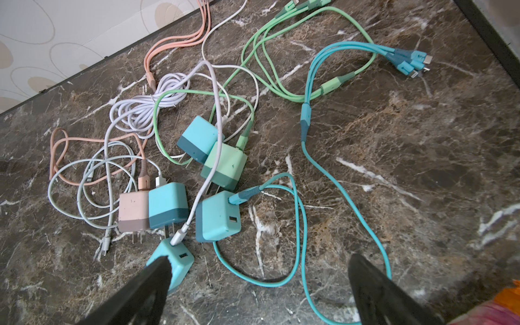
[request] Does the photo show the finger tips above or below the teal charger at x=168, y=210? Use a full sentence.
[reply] The finger tips appear below the teal charger at x=168, y=210 in the photo.
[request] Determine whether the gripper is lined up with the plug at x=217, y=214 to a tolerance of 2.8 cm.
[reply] Nope.
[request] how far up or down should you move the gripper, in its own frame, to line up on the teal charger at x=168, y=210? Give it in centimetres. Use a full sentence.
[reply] The up/down move of the end effector in its own frame that lines it up with the teal charger at x=168, y=210 is 5.9 cm down.
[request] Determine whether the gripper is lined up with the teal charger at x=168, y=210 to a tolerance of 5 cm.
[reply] Nope.
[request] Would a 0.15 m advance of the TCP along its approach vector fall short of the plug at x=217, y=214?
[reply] Nope.
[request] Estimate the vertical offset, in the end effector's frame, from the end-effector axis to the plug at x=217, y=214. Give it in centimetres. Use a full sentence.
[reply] The TCP, moving up or down in the end effector's frame to center on the plug at x=217, y=214, needs to go 4.3 cm down.
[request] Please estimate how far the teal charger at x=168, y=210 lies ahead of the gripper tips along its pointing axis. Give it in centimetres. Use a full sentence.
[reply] Only counting the approach direction, the teal charger at x=168, y=210 is forward of the fingertip plane by 10.8 cm.
